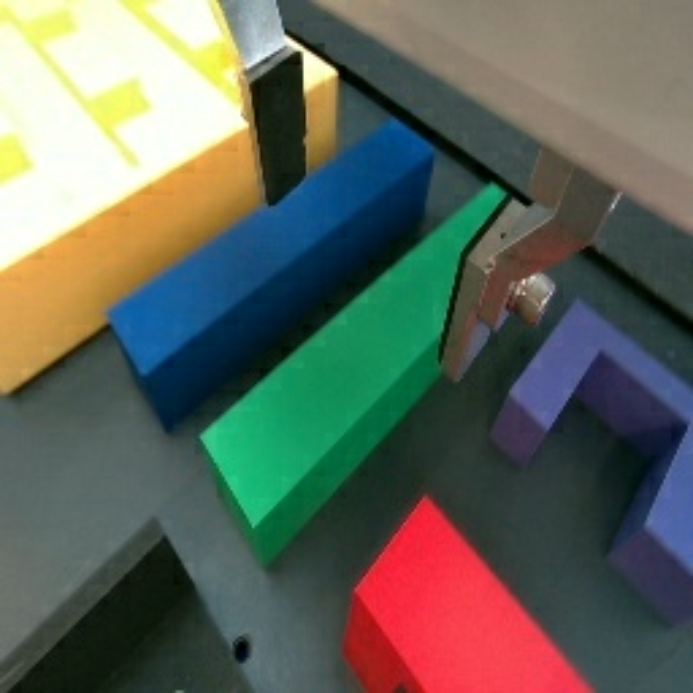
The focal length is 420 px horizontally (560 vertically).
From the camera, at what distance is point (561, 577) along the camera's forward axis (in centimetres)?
18.2

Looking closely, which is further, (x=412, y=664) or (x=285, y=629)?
(x=285, y=629)

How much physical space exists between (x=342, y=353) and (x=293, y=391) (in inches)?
1.02

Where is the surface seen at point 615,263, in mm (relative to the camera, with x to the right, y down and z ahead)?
(178, -40, 269)

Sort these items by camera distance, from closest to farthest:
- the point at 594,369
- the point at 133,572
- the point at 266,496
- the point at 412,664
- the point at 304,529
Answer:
the point at 412,664
the point at 133,572
the point at 266,496
the point at 304,529
the point at 594,369

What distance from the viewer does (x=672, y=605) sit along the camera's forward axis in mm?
168

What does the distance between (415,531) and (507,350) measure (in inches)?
5.78

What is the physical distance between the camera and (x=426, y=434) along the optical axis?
0.212 meters

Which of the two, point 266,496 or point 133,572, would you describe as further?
point 266,496

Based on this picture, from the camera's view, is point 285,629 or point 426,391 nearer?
point 285,629

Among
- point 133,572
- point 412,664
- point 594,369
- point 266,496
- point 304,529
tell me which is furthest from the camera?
point 594,369

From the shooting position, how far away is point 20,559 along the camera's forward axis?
0.175 meters

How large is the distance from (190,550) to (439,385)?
136 millimetres

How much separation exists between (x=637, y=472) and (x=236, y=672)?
0.649 feet

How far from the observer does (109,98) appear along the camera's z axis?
9.92 inches

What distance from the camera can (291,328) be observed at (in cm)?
24.1

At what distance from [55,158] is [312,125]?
149 millimetres

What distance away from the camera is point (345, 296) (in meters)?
0.255

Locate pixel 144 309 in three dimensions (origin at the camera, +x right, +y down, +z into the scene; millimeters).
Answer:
(-90, -13, 194)

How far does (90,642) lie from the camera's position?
5.19 inches

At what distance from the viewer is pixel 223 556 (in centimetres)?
18.0

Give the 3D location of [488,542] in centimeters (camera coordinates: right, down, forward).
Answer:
(6.7, 6.6, 18.8)

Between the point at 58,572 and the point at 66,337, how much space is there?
0.090 metres
